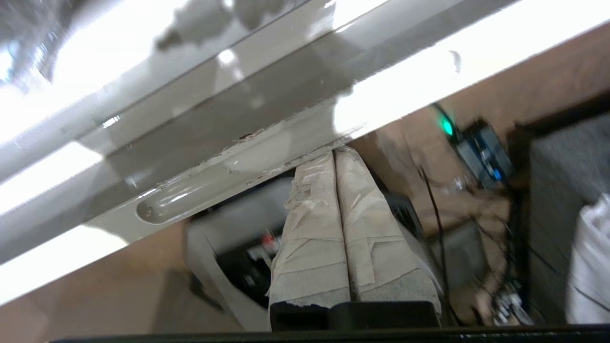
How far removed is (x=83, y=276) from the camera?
3.478 feet

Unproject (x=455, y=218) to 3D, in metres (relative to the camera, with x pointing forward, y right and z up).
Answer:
(1.032, 0.502, -0.153)

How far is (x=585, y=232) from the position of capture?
612mm

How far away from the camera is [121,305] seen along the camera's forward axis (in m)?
1.032

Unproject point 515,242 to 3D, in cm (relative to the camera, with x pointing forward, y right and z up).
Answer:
(110.1, 75.6, -25.1)

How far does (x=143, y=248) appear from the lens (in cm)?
100.4

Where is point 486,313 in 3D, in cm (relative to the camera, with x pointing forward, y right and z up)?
(147.3, 87.3, -68.0)

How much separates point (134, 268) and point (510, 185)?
1283 millimetres

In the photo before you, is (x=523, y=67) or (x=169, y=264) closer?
(x=523, y=67)

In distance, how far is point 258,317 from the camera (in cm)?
81.9

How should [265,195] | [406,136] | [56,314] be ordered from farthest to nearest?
[56,314] > [406,136] > [265,195]

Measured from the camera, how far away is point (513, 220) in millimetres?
1059

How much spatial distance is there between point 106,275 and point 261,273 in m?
0.664

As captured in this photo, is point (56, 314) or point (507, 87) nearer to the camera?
point (507, 87)

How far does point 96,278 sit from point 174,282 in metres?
0.287

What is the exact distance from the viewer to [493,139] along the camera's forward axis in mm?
800

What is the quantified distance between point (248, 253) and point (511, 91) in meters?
0.759

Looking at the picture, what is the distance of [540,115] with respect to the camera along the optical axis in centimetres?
82.1

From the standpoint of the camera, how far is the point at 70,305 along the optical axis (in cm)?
114.2

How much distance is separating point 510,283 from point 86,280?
1.653m

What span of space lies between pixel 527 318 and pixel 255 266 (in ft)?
4.029

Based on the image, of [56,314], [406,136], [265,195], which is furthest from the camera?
[56,314]

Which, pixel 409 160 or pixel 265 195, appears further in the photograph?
pixel 409 160
